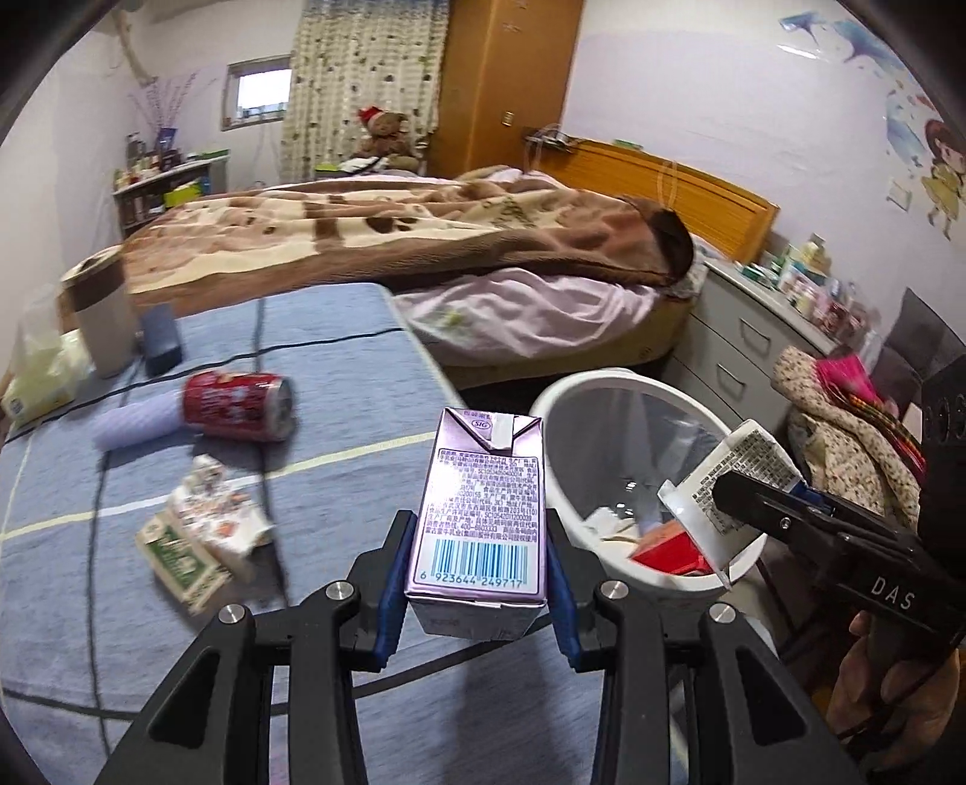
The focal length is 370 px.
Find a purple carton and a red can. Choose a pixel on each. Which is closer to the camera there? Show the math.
Purple carton: pixel (477, 565), depth ≈ 9.3 cm
Red can: pixel (249, 407), depth ≈ 21.8 cm
Depths: 9.3 < 21.8
Answer: purple carton
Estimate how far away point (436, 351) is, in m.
0.60
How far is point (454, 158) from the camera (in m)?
1.78
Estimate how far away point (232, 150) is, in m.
1.55
